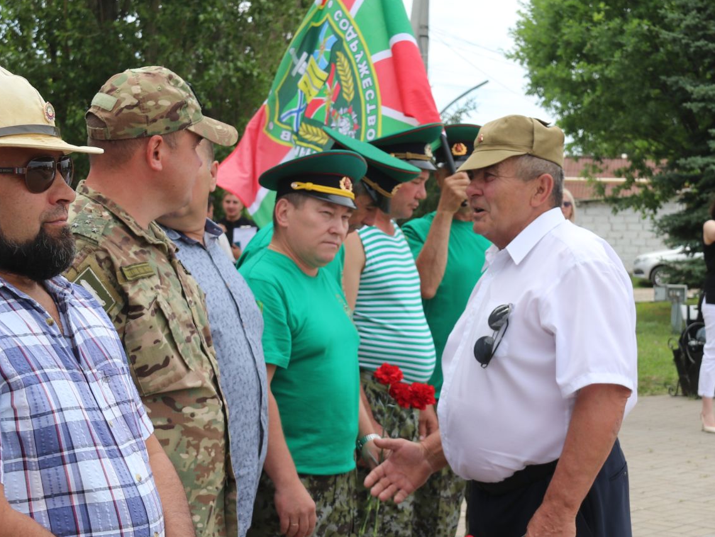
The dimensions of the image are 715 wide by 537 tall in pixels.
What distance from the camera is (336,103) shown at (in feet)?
26.5

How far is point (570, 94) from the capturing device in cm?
3149

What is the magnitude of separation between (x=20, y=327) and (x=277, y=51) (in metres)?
15.3

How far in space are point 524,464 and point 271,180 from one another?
5.14ft

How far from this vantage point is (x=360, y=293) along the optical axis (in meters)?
5.31

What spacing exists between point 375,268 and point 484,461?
1.81 m

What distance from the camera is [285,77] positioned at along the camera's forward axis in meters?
8.12

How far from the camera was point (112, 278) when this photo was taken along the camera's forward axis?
3177mm

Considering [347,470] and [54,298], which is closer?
[54,298]

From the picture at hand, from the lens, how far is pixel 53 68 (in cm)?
1559

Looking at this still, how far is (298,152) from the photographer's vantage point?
766 centimetres

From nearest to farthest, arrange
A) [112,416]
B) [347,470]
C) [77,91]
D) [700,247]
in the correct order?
[112,416] < [347,470] < [77,91] < [700,247]

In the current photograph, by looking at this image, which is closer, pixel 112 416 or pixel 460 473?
pixel 112 416

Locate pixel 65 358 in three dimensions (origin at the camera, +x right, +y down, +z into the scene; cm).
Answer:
(-59, 18, 247)

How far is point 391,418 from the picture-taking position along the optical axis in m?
5.37

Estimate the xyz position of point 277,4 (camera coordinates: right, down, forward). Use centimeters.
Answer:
(-107, -358, 1662)

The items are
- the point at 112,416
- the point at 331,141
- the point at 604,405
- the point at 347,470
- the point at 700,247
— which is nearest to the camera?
the point at 112,416

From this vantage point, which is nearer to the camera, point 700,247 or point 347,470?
point 347,470

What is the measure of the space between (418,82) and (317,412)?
3.96 meters

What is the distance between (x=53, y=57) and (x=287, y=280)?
12.4 metres

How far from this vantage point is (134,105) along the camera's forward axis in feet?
10.9

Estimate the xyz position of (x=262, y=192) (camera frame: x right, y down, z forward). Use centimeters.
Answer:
(-59, -47, 756)

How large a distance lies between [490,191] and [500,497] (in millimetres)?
955
